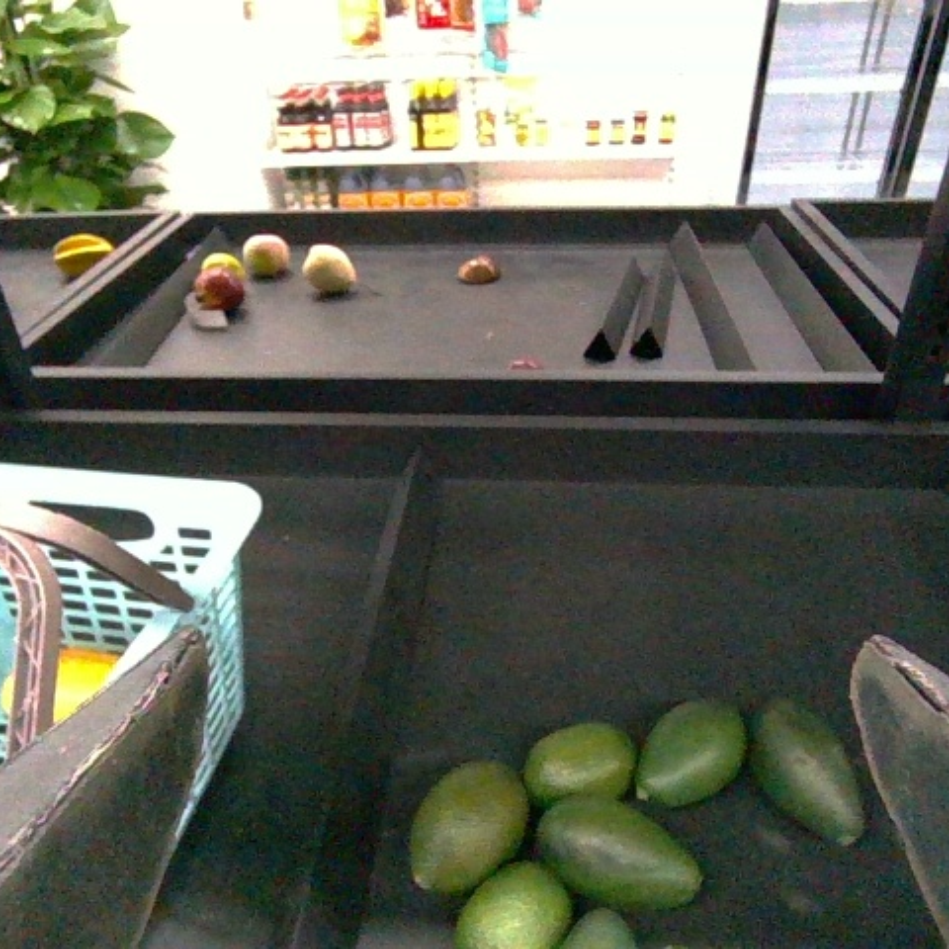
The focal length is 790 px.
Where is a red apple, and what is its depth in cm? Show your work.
Pixel: (220, 291)
Edges: (194, 288), (244, 288)
Size in the image = 244 - 194 = 50 px
True size ~ 7.8 cm
Distance from the camera = focal length * true size / size in the image = 790 * 7.8 / 50 = 123.2 cm
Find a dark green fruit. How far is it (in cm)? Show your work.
Pixel: (607, 851)
Edges: (542, 818), (694, 894)
Size in the image = sqrt((694 - 542)**2 + (894 - 818)**2) = 170 px
True size ~ 9.7 cm
Distance from the camera = focal length * true size / size in the image = 790 * 9.7 / 170 = 45.1 cm
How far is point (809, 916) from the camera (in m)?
0.462
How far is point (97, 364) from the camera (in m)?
1.077
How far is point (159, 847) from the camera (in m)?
0.085
